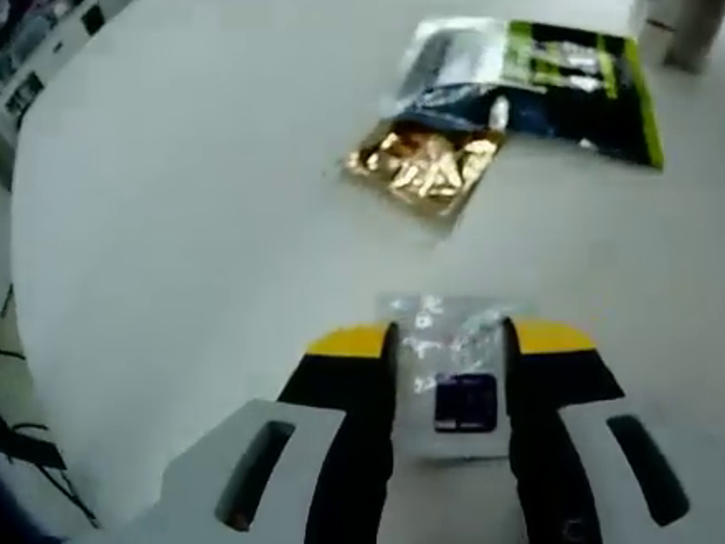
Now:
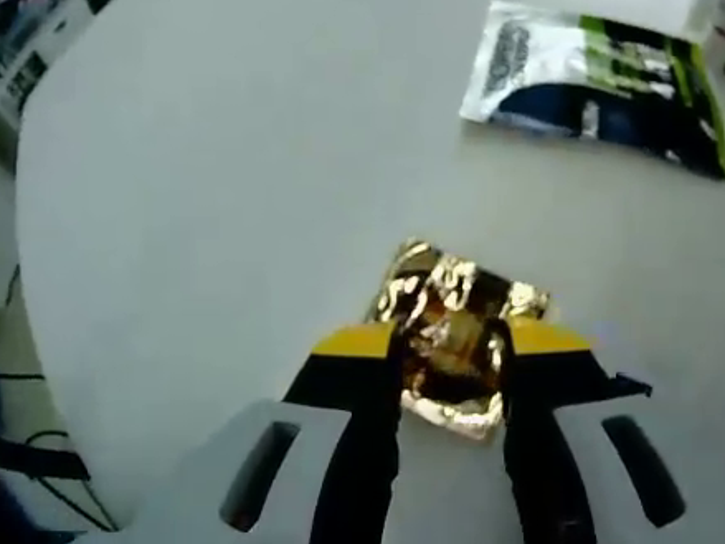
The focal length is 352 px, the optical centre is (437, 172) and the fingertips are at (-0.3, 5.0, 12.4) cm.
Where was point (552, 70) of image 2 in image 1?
[466, 71]
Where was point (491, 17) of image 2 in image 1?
[421, 28]
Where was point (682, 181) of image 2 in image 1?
[613, 170]
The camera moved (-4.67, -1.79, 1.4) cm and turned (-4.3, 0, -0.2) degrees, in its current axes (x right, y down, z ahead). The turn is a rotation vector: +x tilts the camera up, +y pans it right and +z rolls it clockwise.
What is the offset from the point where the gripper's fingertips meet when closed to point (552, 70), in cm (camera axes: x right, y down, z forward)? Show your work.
Same point in image 1: (466, 71)
Lens distortion: small
Corrected for the turn = (466, 71) rotated by (4.3, 0, 0.2) degrees = (467, 42)
Parallax in x = 467 - 552 = -85 px
Pixels from centre = 467 - 437 = 30 px
Depth = (focal length * move right - pixels from centre * move ahead) / parallax = (352 * (-4.67) - 30 * 1.4) / (-85) = (-1643.84 - 42) / (-85) = -1685.84 / (-85) = 19.8 cm
Right of the camera ≈ 6.9 cm
Down from the camera ≈ -6.2 cm
Offset = (right, down, depth) - fingertips = (6.9, -6.2, 19.8) - (-0.3, 5.0, 12.4) = (7.2, -11.2, 7.4) cm
Between the fingers? no
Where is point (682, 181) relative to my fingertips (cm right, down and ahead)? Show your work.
Same point in image 1: (613, 170)
Lens distortion: too large to triangulate
Depth ≈ 14.7 cm
Right of the camera ≈ 12.5 cm
Down from the camera ≈ 0.4 cm
Offset = (right, down, depth) - fingertips = (12.5, 0.4, 14.7) - (-0.3, 5.0, 12.4) = (12.8, -4.6, 2.3) cm
Between the fingers? no
